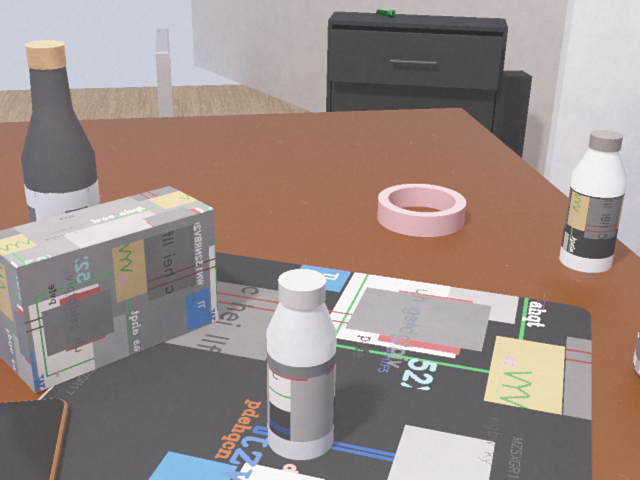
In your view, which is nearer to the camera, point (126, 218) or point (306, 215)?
point (126, 218)

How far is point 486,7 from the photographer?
3440mm

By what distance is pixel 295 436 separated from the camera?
547mm

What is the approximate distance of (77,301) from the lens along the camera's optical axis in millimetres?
616

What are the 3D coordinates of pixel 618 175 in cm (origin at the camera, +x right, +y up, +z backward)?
(28.3, 6.1, -78.5)

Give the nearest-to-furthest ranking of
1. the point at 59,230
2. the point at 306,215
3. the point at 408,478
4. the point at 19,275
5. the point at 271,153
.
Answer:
the point at 408,478 < the point at 19,275 < the point at 59,230 < the point at 306,215 < the point at 271,153

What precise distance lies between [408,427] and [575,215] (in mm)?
329

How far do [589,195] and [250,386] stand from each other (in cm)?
38.3

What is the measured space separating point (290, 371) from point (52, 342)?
7.86 inches

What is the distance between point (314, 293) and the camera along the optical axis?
51.4 centimetres

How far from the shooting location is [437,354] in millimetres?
677

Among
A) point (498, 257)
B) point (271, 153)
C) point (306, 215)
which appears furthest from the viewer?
point (271, 153)

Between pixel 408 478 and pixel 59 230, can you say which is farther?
pixel 59 230

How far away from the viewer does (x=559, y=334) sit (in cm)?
70.9

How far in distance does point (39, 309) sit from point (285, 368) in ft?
0.643

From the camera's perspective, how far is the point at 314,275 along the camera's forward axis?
0.530 meters

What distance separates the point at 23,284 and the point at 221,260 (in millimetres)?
270

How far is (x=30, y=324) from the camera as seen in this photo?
59.6cm

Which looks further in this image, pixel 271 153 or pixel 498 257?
pixel 271 153

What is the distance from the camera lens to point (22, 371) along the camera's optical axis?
627 millimetres

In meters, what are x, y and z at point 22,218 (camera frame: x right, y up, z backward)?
(-0.331, 0.024, -0.919)

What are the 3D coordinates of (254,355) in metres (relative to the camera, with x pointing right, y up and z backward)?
(-0.053, -0.094, -0.671)

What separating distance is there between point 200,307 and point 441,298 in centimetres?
22.3
